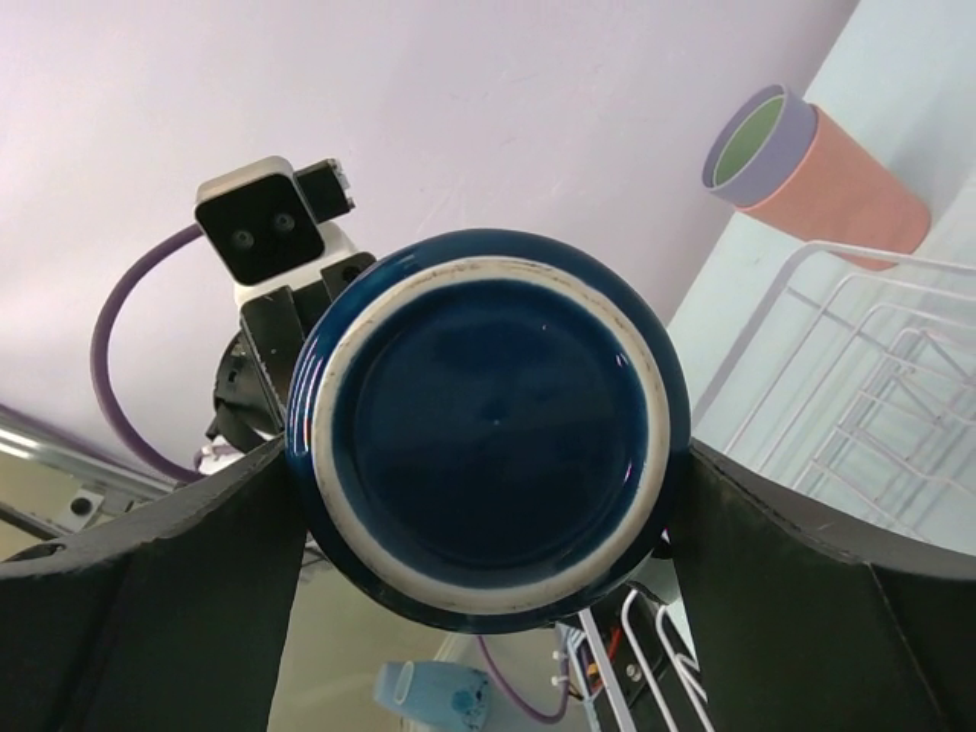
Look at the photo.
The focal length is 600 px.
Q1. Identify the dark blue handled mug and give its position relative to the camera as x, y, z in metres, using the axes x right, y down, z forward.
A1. (-0.001, 0.012, 0.117)

